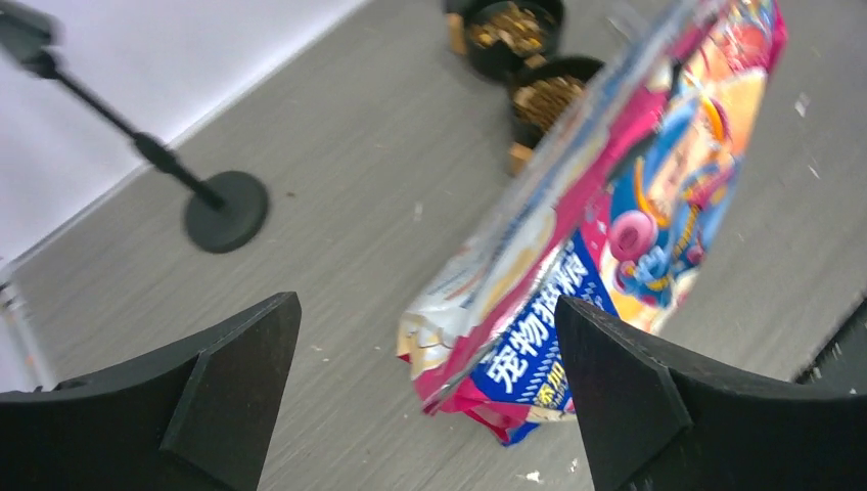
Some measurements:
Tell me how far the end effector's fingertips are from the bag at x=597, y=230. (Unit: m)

0.140 m

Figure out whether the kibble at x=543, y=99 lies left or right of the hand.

Right

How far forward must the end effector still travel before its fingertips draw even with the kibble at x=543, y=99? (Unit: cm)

37.2 cm

